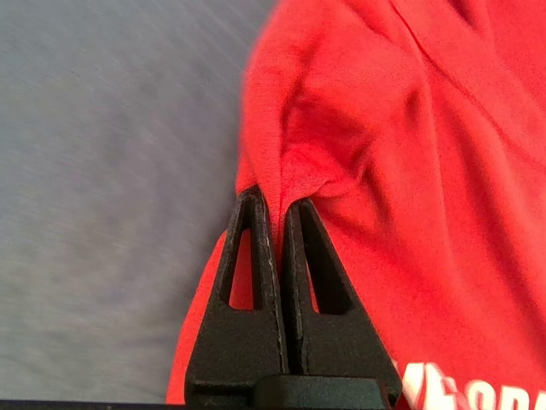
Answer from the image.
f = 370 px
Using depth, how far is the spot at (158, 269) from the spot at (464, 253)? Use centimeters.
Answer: About 11.9 centimeters.
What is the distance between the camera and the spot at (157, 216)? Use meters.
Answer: About 0.134 meters.
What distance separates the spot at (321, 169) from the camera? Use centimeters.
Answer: About 13.7 centimeters.
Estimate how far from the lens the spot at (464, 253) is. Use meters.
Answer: About 0.153 meters.
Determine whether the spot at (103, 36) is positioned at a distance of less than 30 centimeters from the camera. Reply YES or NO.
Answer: YES.
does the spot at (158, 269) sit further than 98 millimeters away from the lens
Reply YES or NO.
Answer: YES.
